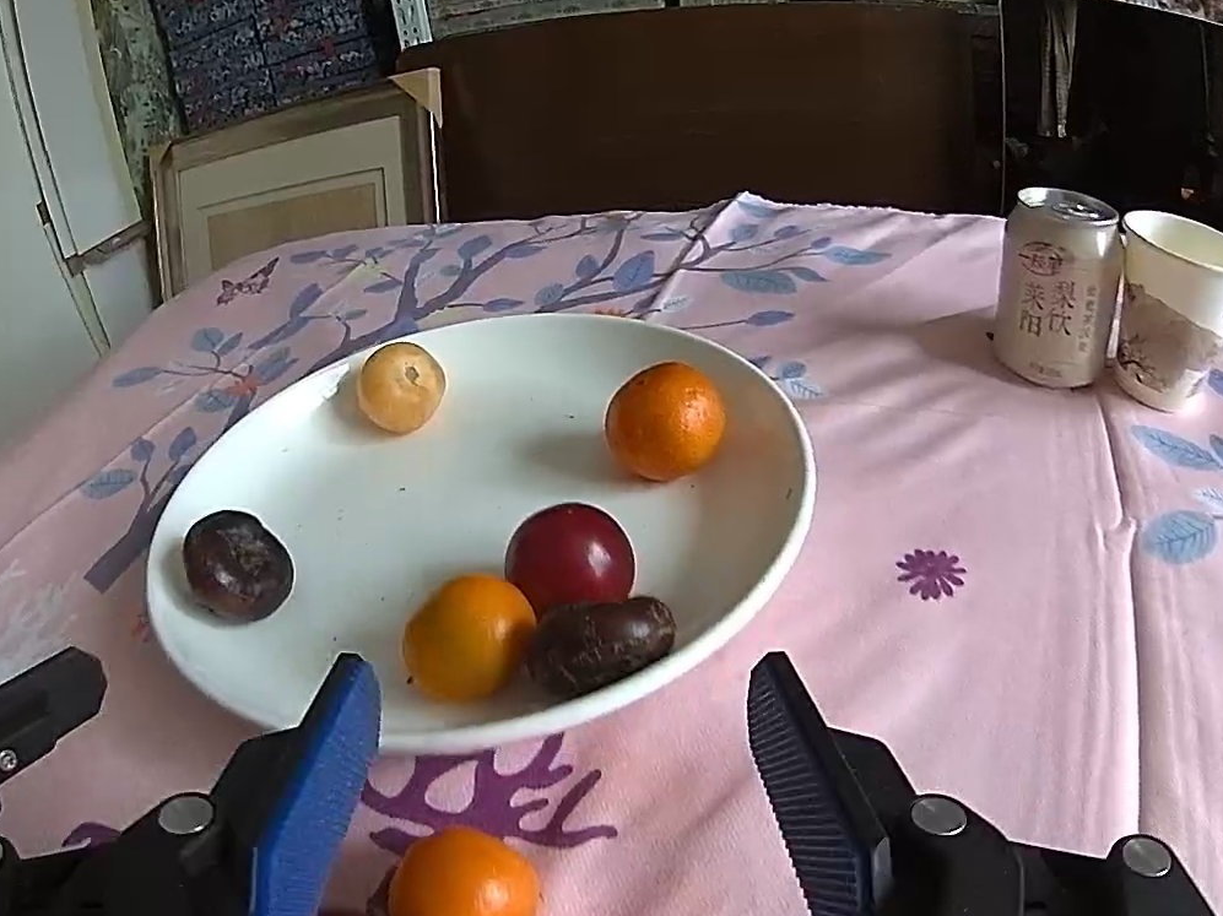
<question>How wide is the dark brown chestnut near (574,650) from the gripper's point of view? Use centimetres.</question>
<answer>approx. 2.1 cm</answer>
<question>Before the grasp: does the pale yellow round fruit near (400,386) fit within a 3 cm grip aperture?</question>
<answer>no</answer>
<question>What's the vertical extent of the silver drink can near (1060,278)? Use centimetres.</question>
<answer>approx. 8.3 cm</answer>
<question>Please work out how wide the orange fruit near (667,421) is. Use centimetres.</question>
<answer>approx. 4.7 cm</answer>
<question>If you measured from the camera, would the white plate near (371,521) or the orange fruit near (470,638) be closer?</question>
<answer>the orange fruit</answer>
